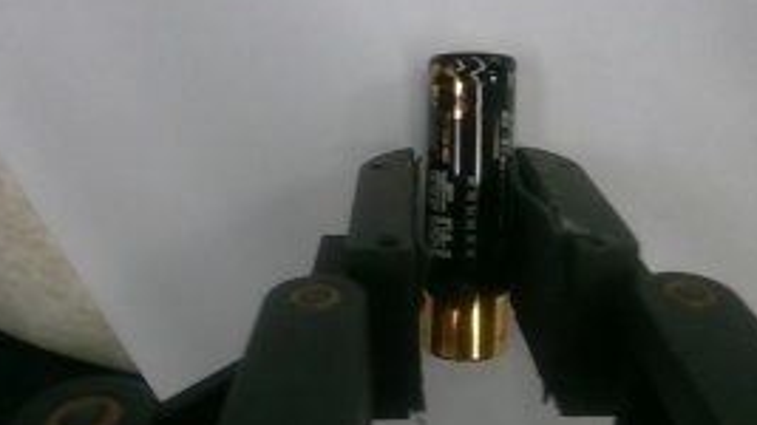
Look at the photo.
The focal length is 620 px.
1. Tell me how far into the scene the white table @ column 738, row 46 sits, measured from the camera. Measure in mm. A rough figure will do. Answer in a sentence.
It's 103 mm away.
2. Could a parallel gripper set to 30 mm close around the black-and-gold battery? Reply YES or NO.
YES.
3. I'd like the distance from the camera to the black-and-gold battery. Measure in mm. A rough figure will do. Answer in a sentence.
I'd say 90 mm.
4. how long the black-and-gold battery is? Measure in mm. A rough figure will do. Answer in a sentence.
I make the black-and-gold battery about 45 mm.
